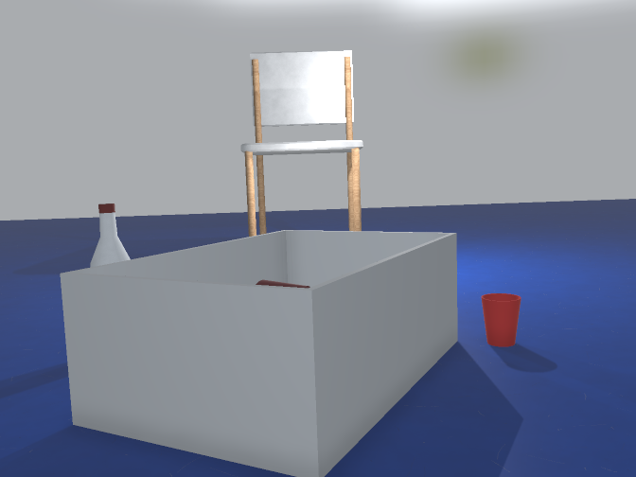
From this vantage point, how far off is the cup at [501, 318] in cm?
112.9 centimeters

Say how much deeper pixel [58, 367] sits than pixel [141, 415]. Report lengths in cm.
33.4 centimeters

Distance of pixel [303, 380] from the lens in cm?
66.4 centimeters

The cup at [501, 318] and pixel [58, 367]: distance in cm?
84.4 centimeters

So how far away from us is pixel [377, 251] in this picture in cm?
124.5 centimeters

How far is pixel [161, 376] from me, looking through this camera in cm?
76.5 centimeters

